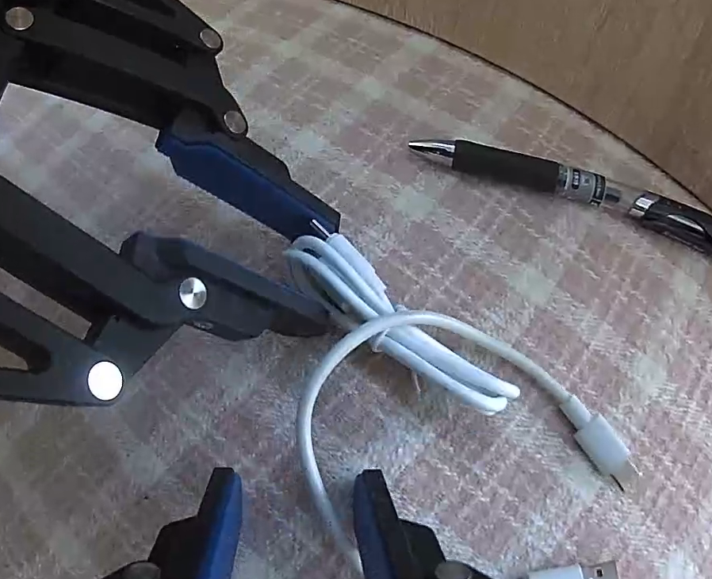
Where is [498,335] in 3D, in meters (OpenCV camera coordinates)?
(0.042, 0.012, 0.139)

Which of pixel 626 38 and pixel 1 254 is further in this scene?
pixel 626 38

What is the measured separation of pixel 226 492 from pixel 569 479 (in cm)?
9.2

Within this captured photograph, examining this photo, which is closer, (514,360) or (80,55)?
(80,55)

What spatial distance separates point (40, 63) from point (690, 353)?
0.20m

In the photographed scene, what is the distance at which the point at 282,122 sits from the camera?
0.18 meters

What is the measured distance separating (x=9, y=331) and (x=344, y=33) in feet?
0.63

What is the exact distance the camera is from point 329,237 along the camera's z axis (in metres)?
0.14

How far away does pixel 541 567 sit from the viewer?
110 millimetres

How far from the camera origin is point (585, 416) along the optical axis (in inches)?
4.94

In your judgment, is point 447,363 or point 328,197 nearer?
point 447,363

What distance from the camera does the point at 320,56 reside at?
19.7 centimetres

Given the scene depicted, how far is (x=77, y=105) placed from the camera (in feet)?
0.65

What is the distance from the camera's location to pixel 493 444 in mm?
125

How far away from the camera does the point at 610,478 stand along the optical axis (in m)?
0.12

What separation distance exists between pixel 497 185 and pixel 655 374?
82mm

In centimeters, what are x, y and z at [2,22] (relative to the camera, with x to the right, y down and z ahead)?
(-6.7, -5.8, 6.8)
